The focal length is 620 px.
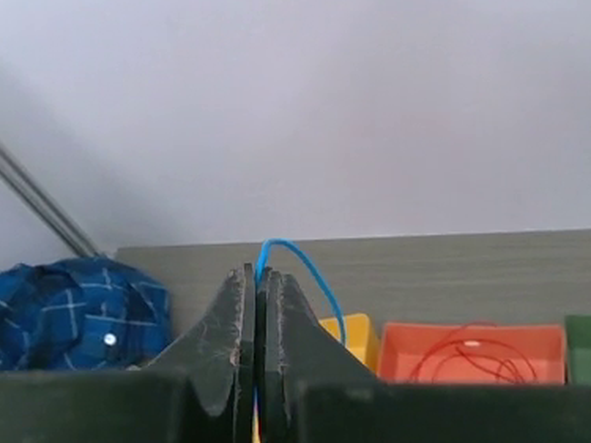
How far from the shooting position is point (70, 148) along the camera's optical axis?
868mm

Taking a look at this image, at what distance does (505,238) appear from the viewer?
78.5 centimetres

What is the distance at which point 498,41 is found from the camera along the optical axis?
0.582 meters

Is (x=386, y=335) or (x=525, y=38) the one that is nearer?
(x=525, y=38)

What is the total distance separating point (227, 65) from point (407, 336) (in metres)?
0.361

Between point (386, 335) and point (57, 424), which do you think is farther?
point (386, 335)

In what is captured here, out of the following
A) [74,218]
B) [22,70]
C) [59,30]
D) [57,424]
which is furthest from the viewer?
[74,218]

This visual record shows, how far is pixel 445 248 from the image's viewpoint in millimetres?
809

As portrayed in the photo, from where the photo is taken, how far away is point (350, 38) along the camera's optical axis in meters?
0.618

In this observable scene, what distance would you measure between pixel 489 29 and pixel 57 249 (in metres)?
0.761

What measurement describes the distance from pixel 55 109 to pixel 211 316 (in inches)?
30.60

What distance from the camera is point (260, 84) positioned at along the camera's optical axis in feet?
2.270

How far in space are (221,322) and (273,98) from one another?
0.620 m

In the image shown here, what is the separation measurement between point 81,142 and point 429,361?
0.545 m

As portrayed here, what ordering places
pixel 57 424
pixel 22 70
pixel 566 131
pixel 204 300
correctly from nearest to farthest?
pixel 57 424 < pixel 566 131 < pixel 22 70 < pixel 204 300

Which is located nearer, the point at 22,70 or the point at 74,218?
the point at 22,70

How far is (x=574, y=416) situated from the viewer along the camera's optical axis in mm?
33

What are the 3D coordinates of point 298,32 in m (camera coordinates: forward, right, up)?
(0.625, 0.003, 0.193)

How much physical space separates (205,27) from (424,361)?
44.1 cm

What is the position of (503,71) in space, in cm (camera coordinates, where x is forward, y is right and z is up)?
(60.6, 20.3, 14.7)

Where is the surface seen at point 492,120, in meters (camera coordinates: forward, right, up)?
(0.656, 0.208, 0.107)

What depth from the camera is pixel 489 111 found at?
648mm

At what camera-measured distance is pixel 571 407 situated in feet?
0.111
